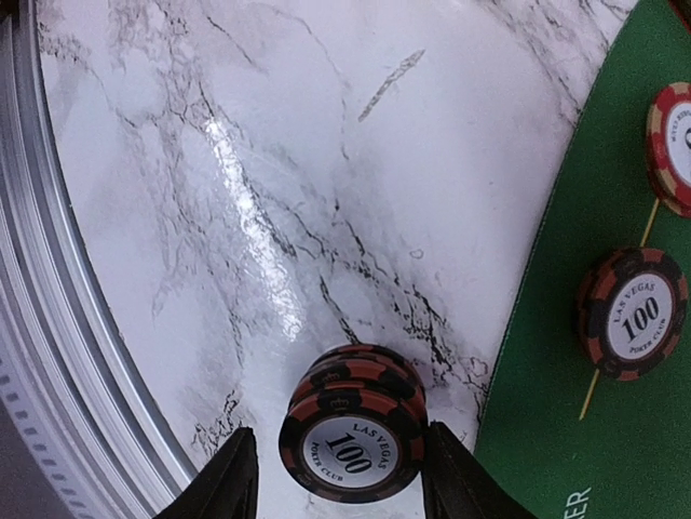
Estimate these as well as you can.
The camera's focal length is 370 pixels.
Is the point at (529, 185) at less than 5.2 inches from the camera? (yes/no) Yes.
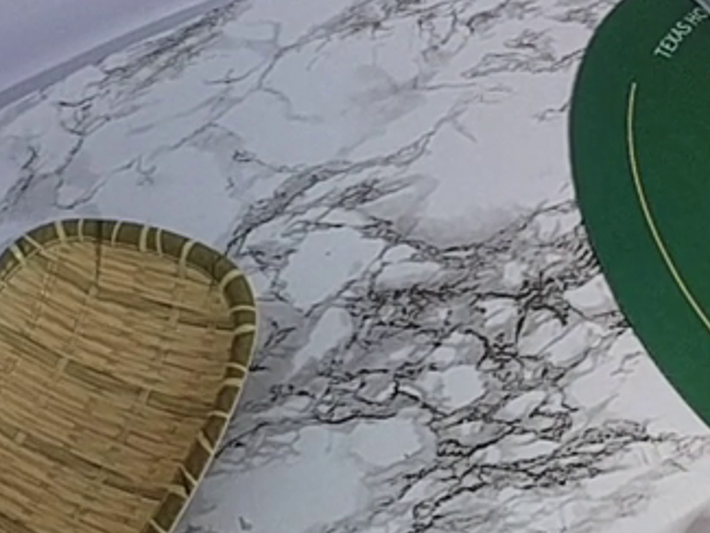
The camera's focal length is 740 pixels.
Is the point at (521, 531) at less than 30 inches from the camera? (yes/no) Yes.
